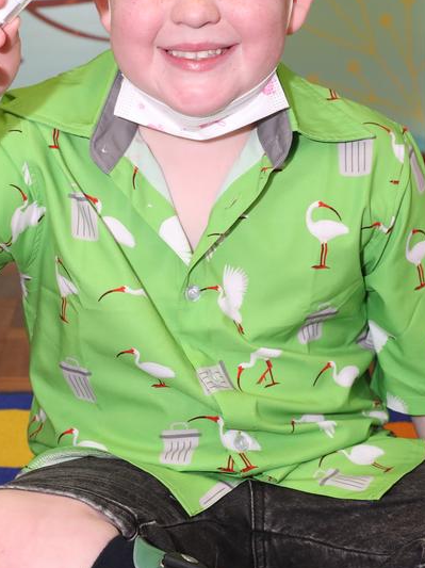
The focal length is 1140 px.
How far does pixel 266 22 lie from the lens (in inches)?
30.6

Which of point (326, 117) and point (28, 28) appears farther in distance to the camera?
point (28, 28)

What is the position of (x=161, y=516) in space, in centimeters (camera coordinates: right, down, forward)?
(-3, 15, 75)

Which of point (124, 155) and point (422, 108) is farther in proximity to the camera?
point (422, 108)

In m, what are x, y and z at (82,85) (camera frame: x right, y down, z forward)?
(-0.10, -0.15, 0.85)

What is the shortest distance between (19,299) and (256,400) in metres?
1.03

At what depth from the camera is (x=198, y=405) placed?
2.60ft

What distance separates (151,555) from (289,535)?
136mm

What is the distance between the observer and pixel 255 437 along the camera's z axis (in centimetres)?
80

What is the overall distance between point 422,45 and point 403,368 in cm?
156

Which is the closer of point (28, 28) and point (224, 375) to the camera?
point (224, 375)

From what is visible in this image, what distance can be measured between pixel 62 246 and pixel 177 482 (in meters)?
0.18

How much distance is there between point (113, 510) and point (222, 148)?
0.28 metres

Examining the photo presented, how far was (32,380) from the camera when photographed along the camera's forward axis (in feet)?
2.80

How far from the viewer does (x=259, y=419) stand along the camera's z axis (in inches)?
31.0

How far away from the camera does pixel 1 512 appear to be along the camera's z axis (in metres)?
0.70

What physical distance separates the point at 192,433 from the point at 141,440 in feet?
0.12

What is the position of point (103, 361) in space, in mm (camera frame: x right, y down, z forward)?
(-77, 55, 807)

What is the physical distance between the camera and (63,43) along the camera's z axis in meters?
2.23

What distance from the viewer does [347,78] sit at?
7.56 feet

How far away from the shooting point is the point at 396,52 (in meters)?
2.30
